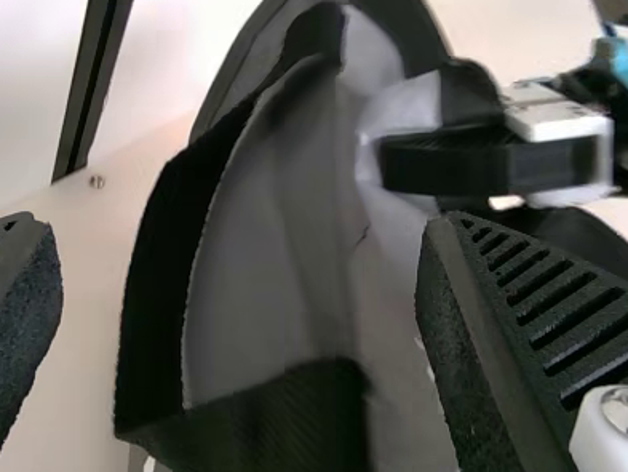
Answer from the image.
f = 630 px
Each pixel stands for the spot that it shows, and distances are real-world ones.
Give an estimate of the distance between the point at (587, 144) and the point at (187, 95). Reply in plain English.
Straight-line distance, the point at (587, 144) to the point at (187, 95): 45.3 cm.
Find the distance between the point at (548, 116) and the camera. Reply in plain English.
Seen from the camera, the point at (548, 116) lies at a depth of 27.4 cm.
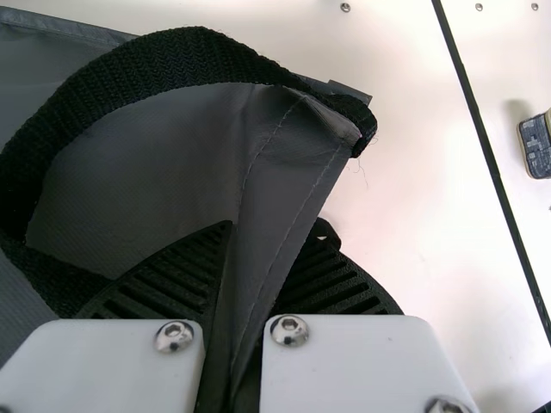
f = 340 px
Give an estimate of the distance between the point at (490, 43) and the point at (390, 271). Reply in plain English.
Straight-line distance, the point at (490, 43) to the point at (390, 271): 39.7 cm.
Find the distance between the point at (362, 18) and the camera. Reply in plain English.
Seen from the camera, the point at (362, 18) lies at a depth of 44.3 cm.
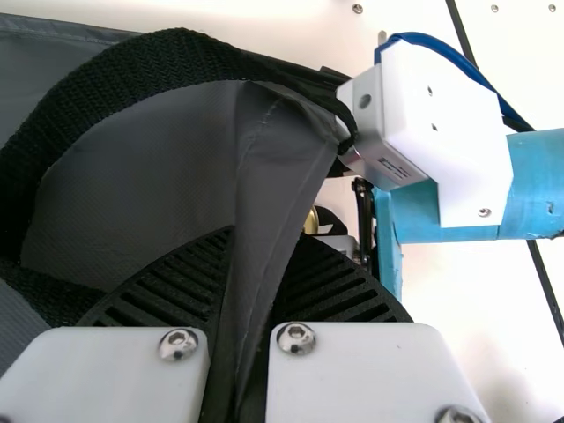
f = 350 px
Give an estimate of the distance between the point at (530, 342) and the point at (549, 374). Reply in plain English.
Straight-line distance, the point at (530, 342) to the point at (549, 374): 4.0 cm.
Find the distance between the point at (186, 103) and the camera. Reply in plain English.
Seen from the camera, the point at (186, 103) lies at a depth of 30.1 cm.
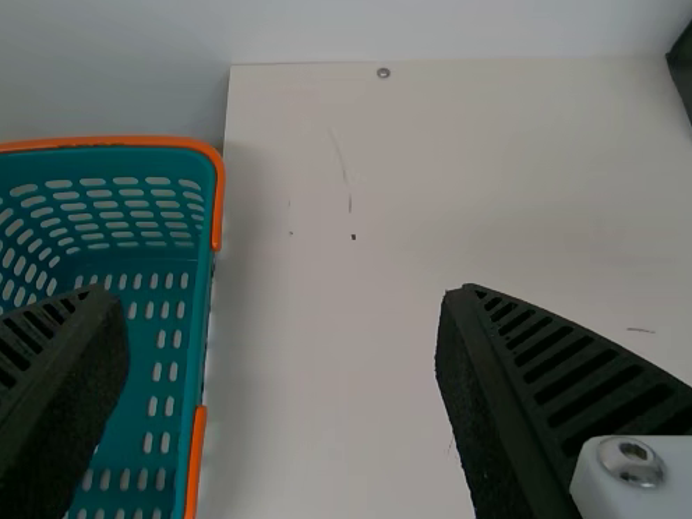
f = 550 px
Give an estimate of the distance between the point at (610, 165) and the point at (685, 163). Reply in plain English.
Straight-line distance, the point at (610, 165) to the point at (685, 163): 7.4 cm.
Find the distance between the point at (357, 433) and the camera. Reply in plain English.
Seen from the camera, the point at (357, 433) lies at a depth of 42.0 cm.
